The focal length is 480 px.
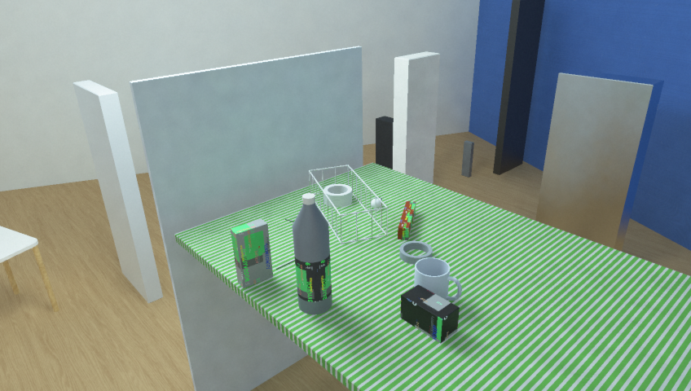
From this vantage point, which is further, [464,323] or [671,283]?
[671,283]

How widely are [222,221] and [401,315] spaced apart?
0.787m

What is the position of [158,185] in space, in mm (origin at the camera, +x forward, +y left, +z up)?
(1615, 624, 34)

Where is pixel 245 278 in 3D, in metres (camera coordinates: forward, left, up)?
(1.326, 0.273, -0.229)

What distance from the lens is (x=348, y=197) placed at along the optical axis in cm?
177.7

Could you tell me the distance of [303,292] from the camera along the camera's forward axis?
3.950 ft

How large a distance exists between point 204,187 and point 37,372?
1.456 m

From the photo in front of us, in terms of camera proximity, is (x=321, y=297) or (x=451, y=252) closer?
(x=321, y=297)

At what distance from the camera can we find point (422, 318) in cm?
113.9

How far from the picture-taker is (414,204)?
1.682 m

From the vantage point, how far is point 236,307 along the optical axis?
2003mm

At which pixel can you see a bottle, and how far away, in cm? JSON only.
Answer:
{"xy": [312, 258], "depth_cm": 115.4}

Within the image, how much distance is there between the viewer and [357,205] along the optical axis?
1.785 meters

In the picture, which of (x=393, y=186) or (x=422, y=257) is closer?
(x=422, y=257)

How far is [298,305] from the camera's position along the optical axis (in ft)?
4.109

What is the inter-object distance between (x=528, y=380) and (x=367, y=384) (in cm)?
33.6

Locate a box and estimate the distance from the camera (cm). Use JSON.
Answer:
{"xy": [252, 252], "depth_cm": 131.0}

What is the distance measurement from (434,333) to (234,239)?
56.5 cm

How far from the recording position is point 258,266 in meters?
1.338
